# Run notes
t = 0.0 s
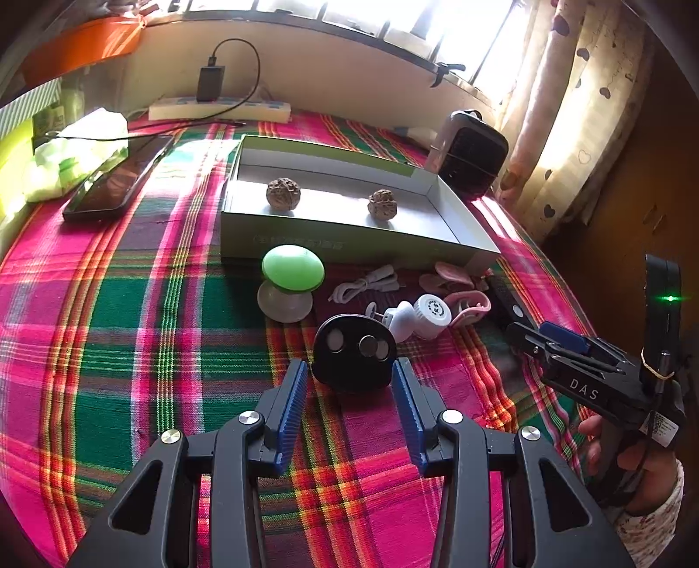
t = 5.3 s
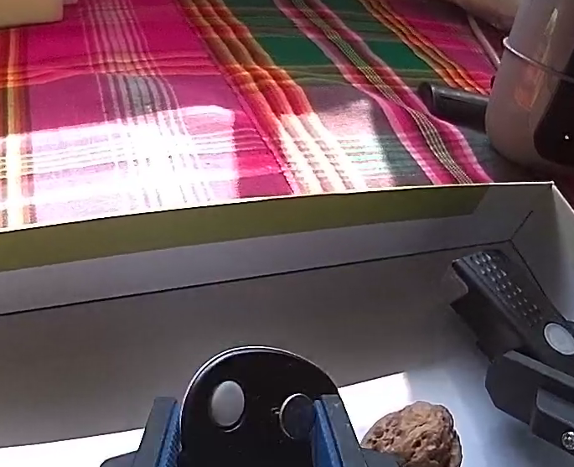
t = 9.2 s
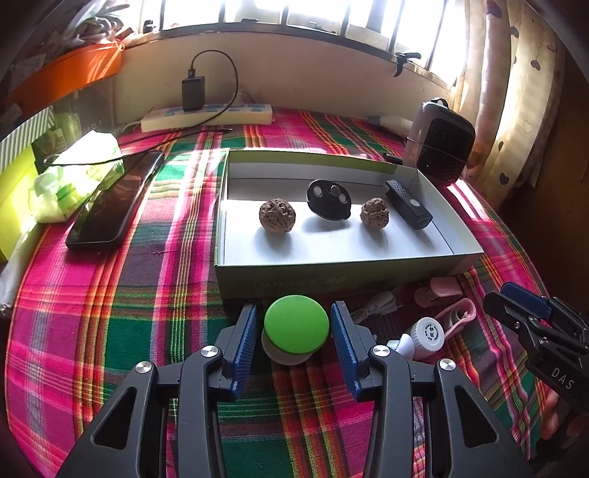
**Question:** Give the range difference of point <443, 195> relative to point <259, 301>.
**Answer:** 16.7 cm

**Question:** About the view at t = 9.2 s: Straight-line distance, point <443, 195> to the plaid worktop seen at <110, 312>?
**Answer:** 44.8 cm

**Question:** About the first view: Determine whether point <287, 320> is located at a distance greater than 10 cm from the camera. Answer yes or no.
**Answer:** yes

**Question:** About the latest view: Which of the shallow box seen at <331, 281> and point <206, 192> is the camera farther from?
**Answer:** point <206, 192>

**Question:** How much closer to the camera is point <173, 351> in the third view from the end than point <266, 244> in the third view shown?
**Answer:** 6.1 cm

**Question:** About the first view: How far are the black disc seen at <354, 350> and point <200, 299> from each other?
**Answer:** 9.3 cm

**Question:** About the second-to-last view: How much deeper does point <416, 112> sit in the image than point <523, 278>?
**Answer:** 10.0 cm

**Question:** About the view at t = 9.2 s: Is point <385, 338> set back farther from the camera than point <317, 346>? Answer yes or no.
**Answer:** yes

